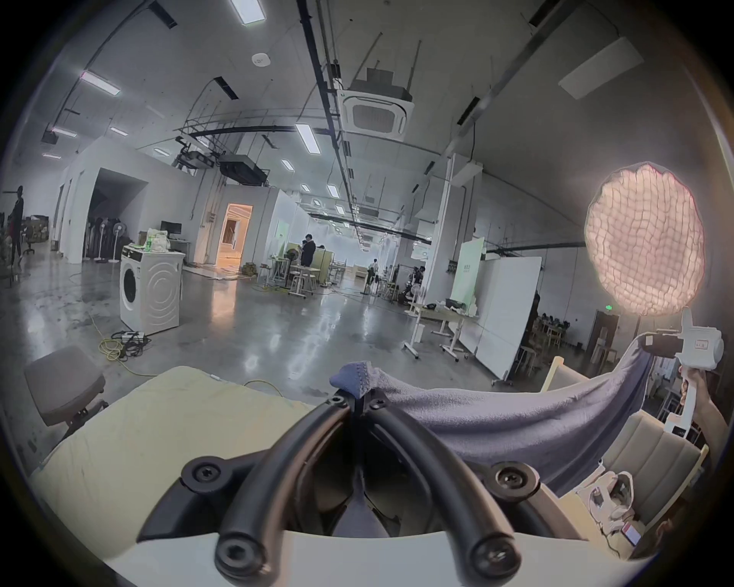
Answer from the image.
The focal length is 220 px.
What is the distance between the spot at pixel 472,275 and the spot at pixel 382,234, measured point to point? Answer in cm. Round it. Estimated: 390 cm.
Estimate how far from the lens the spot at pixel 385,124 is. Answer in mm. Around 2565 mm.
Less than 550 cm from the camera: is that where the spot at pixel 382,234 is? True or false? False.
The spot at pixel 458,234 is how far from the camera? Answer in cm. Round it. The camera is 573 cm from the spot at pixel 458,234.
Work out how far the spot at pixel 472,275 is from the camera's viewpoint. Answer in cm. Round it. Close to 372 cm.
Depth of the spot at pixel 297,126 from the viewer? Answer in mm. About 3070 mm.
